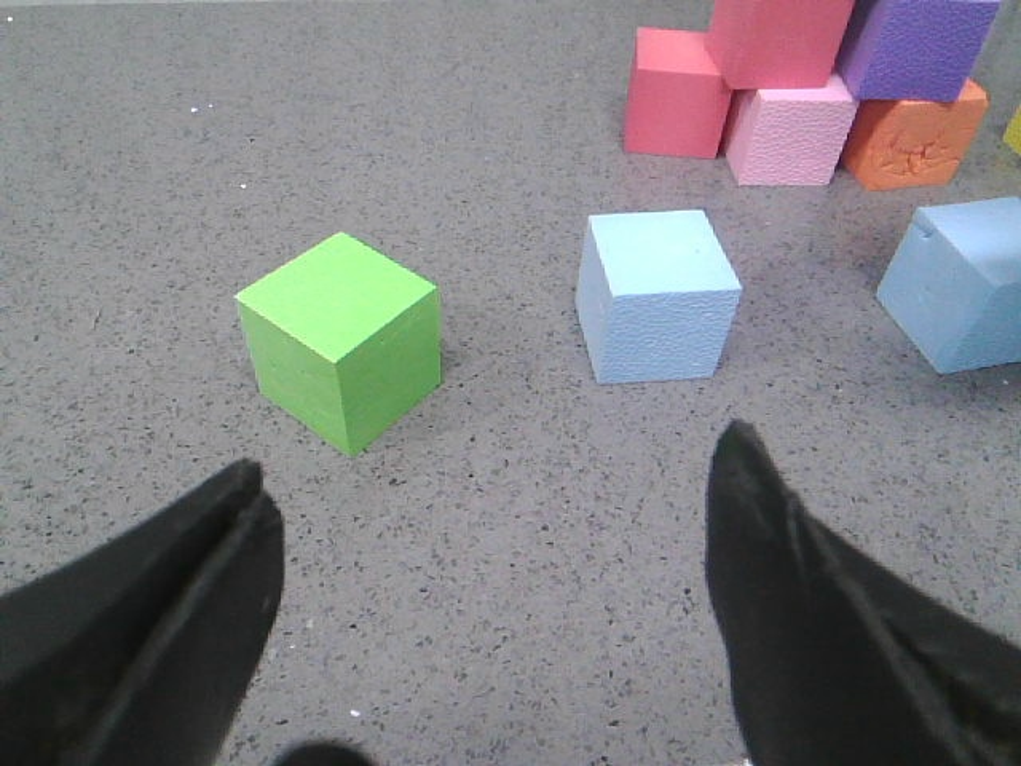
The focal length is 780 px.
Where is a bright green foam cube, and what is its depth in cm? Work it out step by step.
Position in the image: (342, 323)
Edges: (286, 266), (407, 409)
Apparent size = √((407 - 286)² + (409 - 266)²) = 187 px
True size ≈ 8.3 cm
Distance from the camera = focal length × true size / apparent size = 780 × 8.3 / 187 = 34.6 cm
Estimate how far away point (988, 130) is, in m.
0.571
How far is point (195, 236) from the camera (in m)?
0.449
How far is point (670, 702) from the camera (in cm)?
27.7
